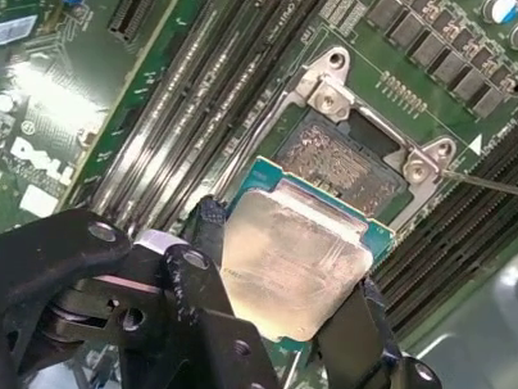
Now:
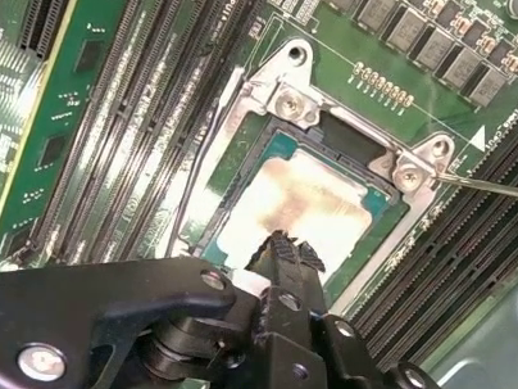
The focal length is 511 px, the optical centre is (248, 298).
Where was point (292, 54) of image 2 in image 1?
[333, 59]
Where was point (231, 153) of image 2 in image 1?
[271, 137]
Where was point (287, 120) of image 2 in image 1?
[323, 113]
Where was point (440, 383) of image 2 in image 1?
[423, 352]
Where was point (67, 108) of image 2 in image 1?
[146, 85]
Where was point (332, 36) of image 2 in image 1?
[367, 48]
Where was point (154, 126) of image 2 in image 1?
[211, 108]
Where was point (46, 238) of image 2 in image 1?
[101, 195]
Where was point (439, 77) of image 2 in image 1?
[449, 90]
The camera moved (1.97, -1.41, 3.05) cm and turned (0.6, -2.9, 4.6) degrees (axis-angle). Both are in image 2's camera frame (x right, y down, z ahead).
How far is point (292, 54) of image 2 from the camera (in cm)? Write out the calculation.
Same point in image 1: (333, 59)
Lens distortion: small
With the camera's turn undone = (333, 59) rotated by (-0.6, 2.9, -4.6) degrees = (340, 56)
Parallax in x = 340 - 292 = 48 px
Pixels from centre = 340 - 248 = 92 px
Depth = (focal length * move right - pixels from centre * move ahead) / parallax = (511 * 1.97 - 92 * 3.05) / 48 = (1006.67 - 280.6) / 48 = 726.07 / 48 = 15.1 cm
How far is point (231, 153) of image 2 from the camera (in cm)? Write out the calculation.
Same point in image 1: (271, 137)
Lens distortion: small
With the camera's turn undone = (271, 137) rotated by (-0.6, 2.9, -4.6) degrees = (284, 140)
Parallax in x = 284 - 231 = 53 px
Pixels from centre = 284 - 248 = 36 px
Depth = (focal length * move right - pixels from centre * move ahead) / parallax = (511 * 1.97 - 36 * 3.05) / 53 = (1006.67 - 109.8) / 53 = 896.87 / 53 = 16.9 cm
